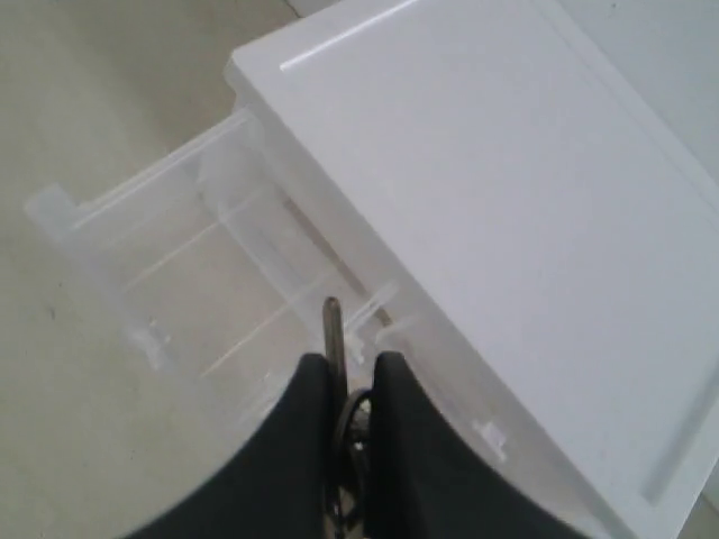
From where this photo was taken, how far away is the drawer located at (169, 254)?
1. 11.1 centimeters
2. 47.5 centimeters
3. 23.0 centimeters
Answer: 2. 47.5 centimeters
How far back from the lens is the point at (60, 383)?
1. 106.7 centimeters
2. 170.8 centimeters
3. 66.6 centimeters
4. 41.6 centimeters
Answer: 4. 41.6 centimeters
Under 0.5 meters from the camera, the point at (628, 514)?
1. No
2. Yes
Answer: 2. Yes
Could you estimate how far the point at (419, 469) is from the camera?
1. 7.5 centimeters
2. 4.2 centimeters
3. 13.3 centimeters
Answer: 1. 7.5 centimeters
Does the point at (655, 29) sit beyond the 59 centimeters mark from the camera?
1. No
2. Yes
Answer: 1. No
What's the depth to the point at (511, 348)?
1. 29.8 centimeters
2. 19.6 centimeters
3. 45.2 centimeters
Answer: 1. 29.8 centimeters
